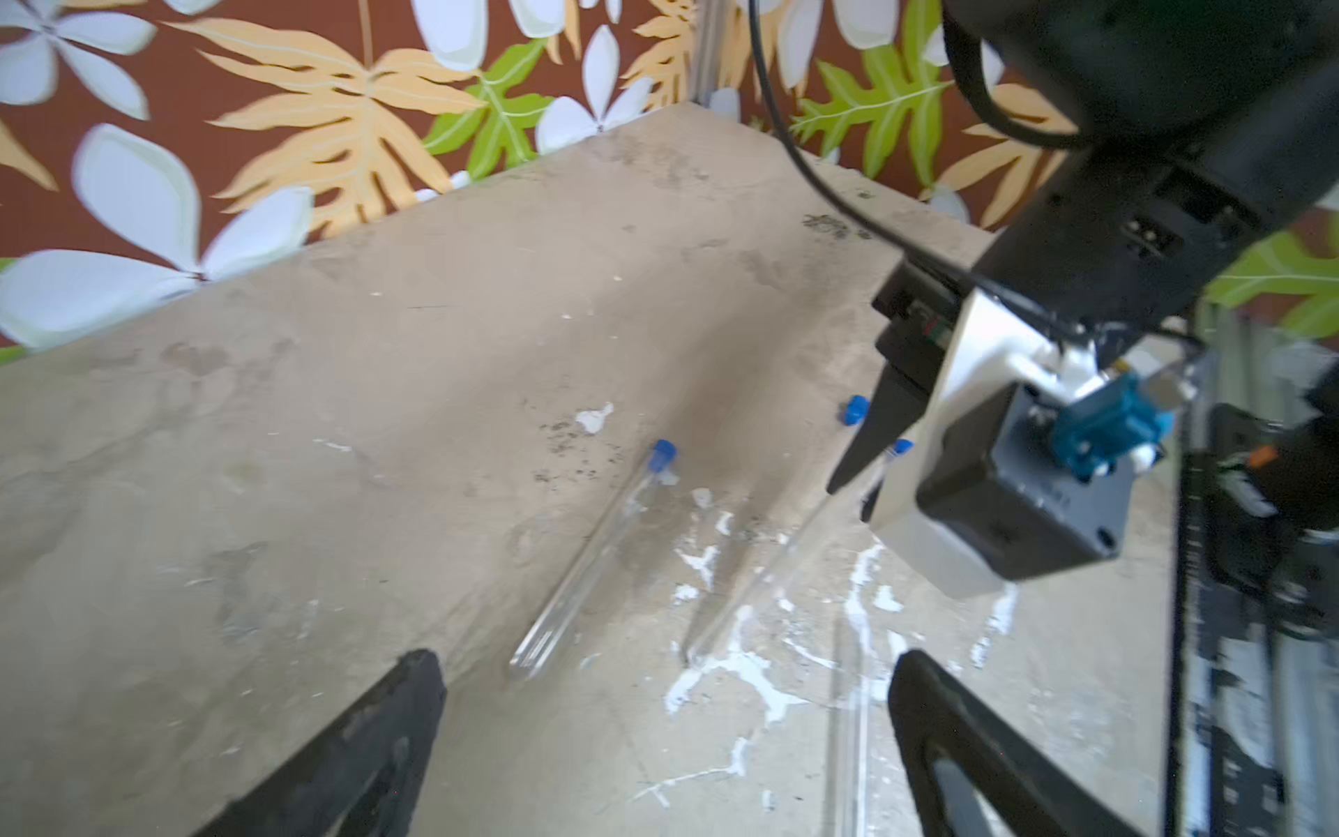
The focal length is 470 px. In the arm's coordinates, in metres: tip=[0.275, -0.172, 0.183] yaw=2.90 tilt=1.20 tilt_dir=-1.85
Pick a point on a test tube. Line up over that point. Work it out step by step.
Test tube: pixel (537, 649)
Spot straight below the gripper: (634, 784)
Error right in the image ≈ -0.056 m
Error up in the image ≈ 0.054 m
Image right, in the arm's axes = (cos(yaw), sin(yaw)) = (cos(2.90), sin(2.90)) = (-0.971, 0.239)
Image up, in the arm's axes = (-sin(yaw), cos(yaw)) = (-0.239, -0.971)
Move = error right × image right + error up × image up = -0.056 × (-0.971, 0.239) + 0.054 × (-0.239, -0.971) = (0.041, -0.066) m
New position = tip + move = (0.275, -0.172) + (0.041, -0.066) = (0.316, -0.238) m
Length of the move = √(0.041² + (-0.066)²) = 0.078 m
Lined up before moving (within 0.02 m)? 0.078 ≥ 0.02, so no
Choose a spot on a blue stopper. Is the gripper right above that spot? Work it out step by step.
Blue stopper: pixel (662, 455)
Spot straight below the gripper: (634, 784)
Error right in the image ≈ 0.011 m
Error up in the image ≈ 0.169 m
Image right, in the arm's axes = (cos(yaw), sin(yaw)) = (cos(2.90), sin(2.90)) = (-0.971, 0.239)
Image up, in the arm's axes = (-sin(yaw), cos(yaw)) = (-0.239, -0.971)
Move = error right × image right + error up × image up = 0.011 × (-0.971, 0.239) + 0.169 × (-0.239, -0.971) = (-0.051, -0.161) m
New position = tip + move = (0.275, -0.172) + (-0.051, -0.161) = (0.224, -0.333) m
Length of the move = √((-0.051)² + (-0.161)²) = 0.169 m
Lined up (within 0.02 m)? 0.169 ≥ 0.02, so no
